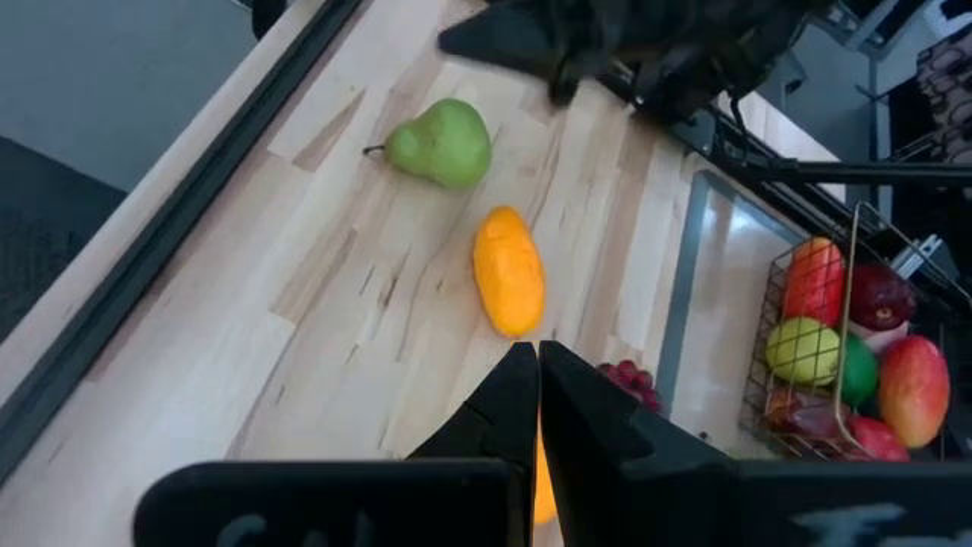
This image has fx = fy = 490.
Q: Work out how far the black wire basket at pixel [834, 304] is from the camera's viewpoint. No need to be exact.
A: Its depth is about 54 cm.
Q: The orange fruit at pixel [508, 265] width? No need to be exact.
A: I'd say 6 cm.
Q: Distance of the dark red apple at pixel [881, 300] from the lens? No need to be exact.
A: Roughly 54 cm from the viewpoint.
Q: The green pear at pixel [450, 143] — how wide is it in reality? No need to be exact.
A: That'd be about 8 cm.
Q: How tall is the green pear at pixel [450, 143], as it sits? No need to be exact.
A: It's 6 cm tall.
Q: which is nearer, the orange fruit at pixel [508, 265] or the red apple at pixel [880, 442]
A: the orange fruit
